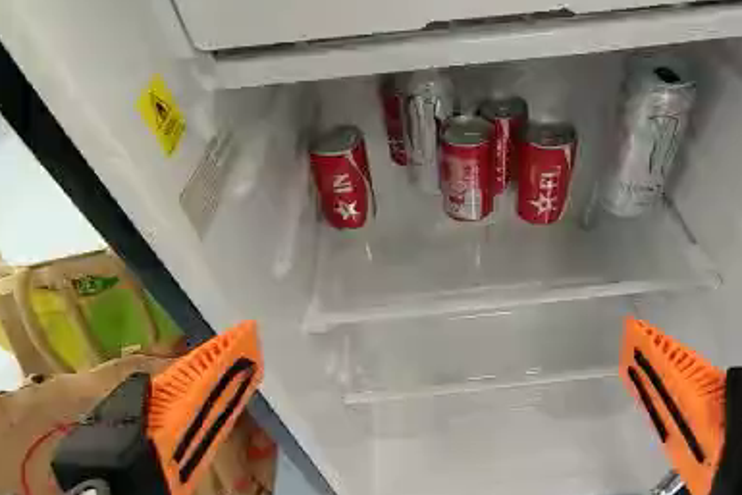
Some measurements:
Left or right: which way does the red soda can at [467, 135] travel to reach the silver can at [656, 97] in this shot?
right
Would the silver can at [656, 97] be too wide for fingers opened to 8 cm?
no
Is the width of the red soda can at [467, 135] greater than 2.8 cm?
yes
